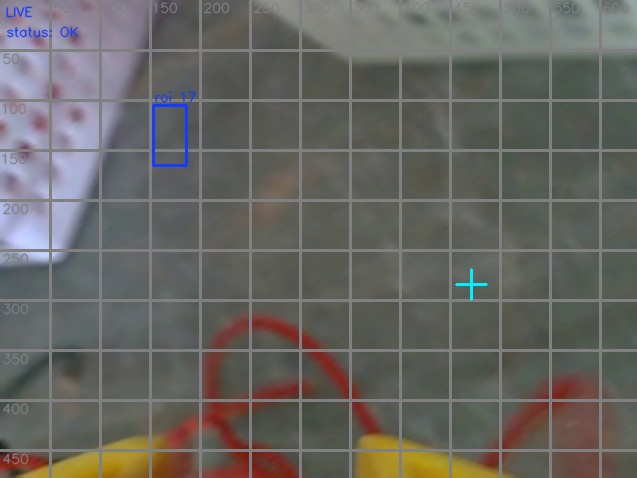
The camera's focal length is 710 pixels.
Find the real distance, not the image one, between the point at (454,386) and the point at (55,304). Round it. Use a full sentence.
The straight-line distance between the point at (454,386) and the point at (55,304) is 6 in.
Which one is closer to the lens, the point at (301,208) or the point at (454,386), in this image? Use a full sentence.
The nearer to the camera, of the point at (301,208) and the point at (454,386), is the point at (454,386).
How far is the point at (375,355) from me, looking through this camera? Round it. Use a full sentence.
From where the picture was taken, the point at (375,355) is about 8 in away.
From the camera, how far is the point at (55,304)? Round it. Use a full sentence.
From the viewpoint of this photo, the point at (55,304) is 11 in away.
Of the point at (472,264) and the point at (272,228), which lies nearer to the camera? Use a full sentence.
Of the point at (272,228) and the point at (472,264), the one nearer the lens is the point at (472,264).
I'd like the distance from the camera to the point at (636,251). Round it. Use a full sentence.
The distance from the camera to the point at (636,251) is 7 in.
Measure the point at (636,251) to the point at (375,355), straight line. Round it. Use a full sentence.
The 3D distance between the point at (636,251) and the point at (375,355) comes to 3 in.
